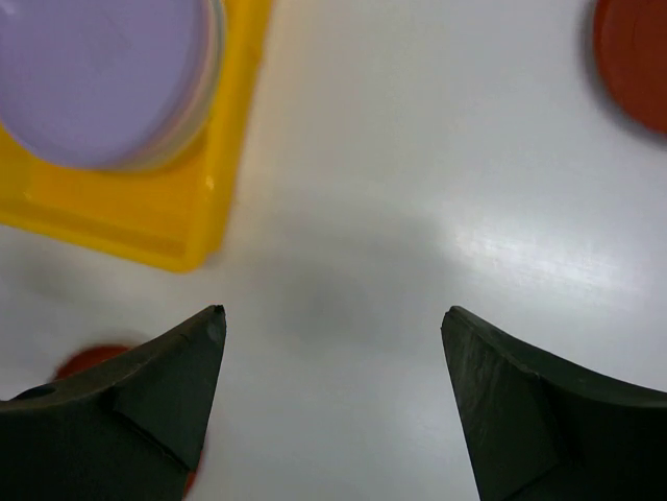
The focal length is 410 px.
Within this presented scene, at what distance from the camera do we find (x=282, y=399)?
357 millimetres

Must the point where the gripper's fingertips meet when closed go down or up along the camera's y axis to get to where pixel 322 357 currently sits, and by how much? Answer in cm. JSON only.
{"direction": "down", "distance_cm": 6.5}

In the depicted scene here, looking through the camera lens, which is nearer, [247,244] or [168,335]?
[168,335]

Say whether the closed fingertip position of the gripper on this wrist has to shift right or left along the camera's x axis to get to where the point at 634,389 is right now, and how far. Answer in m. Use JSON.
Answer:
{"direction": "right", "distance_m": 0.057}

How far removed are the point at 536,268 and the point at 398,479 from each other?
0.671 feet

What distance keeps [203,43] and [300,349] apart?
0.249m

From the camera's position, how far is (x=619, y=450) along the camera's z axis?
0.057m

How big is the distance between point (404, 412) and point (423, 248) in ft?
0.443

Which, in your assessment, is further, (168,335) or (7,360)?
(7,360)

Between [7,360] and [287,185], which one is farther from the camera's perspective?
[7,360]

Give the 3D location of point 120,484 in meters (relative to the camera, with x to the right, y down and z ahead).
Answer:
(-0.042, 0.043, 0.077)

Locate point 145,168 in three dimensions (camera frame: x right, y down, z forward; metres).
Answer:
(-0.163, -0.072, 0.339)

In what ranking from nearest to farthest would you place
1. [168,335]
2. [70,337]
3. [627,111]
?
1. [168,335]
2. [627,111]
3. [70,337]

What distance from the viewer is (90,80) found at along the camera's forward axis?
0.320m

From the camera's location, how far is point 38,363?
0.408 meters

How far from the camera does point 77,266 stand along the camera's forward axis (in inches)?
15.56

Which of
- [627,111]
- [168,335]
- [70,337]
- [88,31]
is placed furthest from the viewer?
[70,337]

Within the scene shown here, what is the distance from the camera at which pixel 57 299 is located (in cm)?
40.1

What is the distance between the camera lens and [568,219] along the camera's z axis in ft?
1.002

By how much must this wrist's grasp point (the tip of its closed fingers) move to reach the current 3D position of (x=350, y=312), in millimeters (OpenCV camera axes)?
(11, 26, 193)

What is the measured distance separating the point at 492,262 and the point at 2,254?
0.472 meters

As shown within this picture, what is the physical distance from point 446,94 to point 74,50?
29.7 cm

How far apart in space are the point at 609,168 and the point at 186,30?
324 millimetres

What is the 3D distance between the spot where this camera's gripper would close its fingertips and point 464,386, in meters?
0.051

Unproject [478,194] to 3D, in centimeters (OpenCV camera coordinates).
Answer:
(10.7, -4.7, 31.7)

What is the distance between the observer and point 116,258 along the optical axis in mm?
386

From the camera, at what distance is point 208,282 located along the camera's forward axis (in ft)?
1.205
